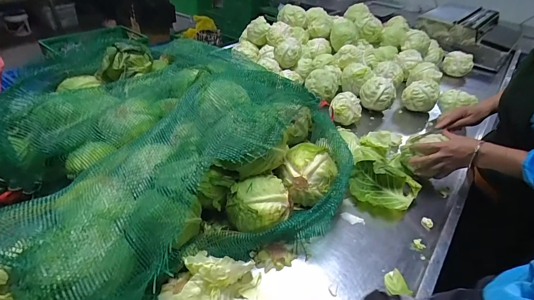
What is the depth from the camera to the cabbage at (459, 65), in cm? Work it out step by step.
Edge pixels: (441, 64), (473, 64)
Physical size across the line of sight: about 15.2 cm
Size in the image = 473 - 441 = 32 px
Focal length: about 300 px
Distance from the camera = focal length * physical size / size in the image = 300 * 15.2 / 32 = 142.5 cm
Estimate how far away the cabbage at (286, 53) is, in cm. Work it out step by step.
Edge pixels: (288, 37), (288, 68)
Physical size across the line of sight: about 12.5 cm
Size in the image = 68 - 37 = 31 px
Distance from the camera = focal length * physical size / size in the image = 300 * 12.5 / 31 = 121.0 cm
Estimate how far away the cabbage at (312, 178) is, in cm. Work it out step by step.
Edge pixels: (308, 142), (308, 207)
Physical size across the line of sight: about 14.1 cm
Size in the image = 207 - 142 = 65 px
Distance from the camera = focal length * physical size / size in the image = 300 * 14.1 / 65 = 65.1 cm
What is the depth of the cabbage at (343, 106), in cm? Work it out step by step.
Edge pixels: (345, 91), (345, 126)
Physical size across the line of sight: about 11.2 cm
Size in the image = 126 - 91 = 35 px
Distance from the camera = focal length * physical size / size in the image = 300 * 11.2 / 35 = 96.0 cm
